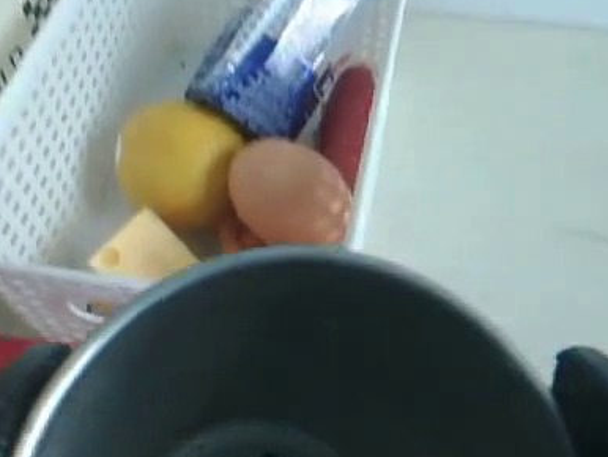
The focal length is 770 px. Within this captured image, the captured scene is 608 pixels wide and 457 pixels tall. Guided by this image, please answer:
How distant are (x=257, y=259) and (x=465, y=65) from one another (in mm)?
344

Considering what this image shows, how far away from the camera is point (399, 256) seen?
1.151ft

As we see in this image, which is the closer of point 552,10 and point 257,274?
point 257,274

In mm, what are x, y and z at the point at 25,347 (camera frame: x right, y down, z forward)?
(-113, 48, 322)

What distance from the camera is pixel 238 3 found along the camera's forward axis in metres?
0.41

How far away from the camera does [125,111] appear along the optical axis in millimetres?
393

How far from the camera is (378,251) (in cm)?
35.3

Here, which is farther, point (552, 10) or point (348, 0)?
point (552, 10)

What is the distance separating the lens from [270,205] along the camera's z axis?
30.1cm

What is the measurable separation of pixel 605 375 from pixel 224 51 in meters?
0.26

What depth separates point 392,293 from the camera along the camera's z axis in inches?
3.97

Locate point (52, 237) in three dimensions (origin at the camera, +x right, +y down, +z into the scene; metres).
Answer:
(-0.110, 0.004, 0.343)

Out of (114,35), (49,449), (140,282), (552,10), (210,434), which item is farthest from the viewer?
(552,10)

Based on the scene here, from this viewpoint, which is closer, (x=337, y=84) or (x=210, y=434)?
(x=210, y=434)

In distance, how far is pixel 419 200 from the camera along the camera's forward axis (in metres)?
0.37

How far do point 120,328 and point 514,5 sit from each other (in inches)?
15.02

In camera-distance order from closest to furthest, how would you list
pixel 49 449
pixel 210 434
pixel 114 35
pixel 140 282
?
pixel 49 449 → pixel 210 434 → pixel 140 282 → pixel 114 35

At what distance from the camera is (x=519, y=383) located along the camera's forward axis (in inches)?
3.87

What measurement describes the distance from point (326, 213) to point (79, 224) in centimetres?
13.1

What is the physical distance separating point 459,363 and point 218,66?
245 mm

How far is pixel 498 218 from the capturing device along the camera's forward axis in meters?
0.36

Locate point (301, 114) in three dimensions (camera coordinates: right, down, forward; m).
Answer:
(-0.001, -0.050, 0.336)

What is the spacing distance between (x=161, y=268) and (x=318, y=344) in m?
0.21
